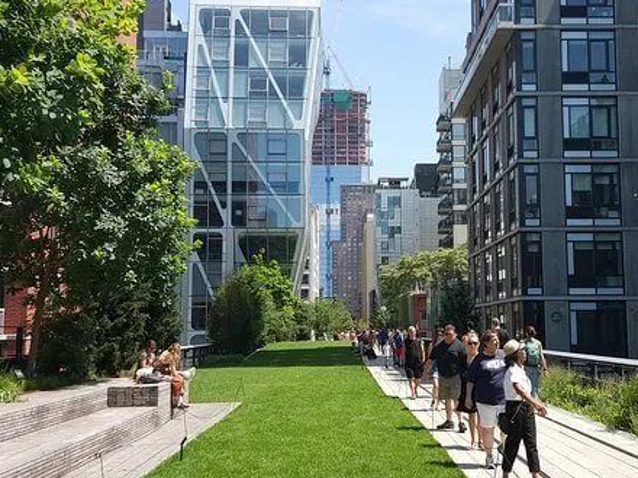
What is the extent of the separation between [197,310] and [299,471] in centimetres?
6451

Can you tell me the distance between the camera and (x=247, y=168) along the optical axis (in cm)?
7462

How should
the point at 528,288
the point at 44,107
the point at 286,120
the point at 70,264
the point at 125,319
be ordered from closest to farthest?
the point at 44,107
the point at 70,264
the point at 125,319
the point at 528,288
the point at 286,120

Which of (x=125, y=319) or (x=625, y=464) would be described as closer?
(x=625, y=464)

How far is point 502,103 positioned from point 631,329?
13.9 meters

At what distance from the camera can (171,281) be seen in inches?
980

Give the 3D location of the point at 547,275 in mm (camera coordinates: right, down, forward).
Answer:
(10991, 1780, 43565)

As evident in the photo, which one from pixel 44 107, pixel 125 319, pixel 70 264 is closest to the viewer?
pixel 44 107

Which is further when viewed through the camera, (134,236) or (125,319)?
(125,319)

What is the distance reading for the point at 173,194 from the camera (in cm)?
2229

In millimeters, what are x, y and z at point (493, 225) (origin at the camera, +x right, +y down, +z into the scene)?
(10003, -789, 51865)

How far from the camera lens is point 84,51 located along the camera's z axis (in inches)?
550

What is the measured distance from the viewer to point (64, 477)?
11364 millimetres

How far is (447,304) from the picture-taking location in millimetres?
47607

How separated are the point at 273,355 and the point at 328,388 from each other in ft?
81.3

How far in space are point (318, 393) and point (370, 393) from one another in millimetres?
1430

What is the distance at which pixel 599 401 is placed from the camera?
59.5ft

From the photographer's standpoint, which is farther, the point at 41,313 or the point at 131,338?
the point at 131,338

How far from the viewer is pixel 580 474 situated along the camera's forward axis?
1143 centimetres

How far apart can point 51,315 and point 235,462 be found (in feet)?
43.9

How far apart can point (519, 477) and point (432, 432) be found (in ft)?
15.4

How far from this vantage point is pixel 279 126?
75.2 metres

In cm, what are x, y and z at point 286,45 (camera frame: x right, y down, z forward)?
(-276, -1638, 7689)
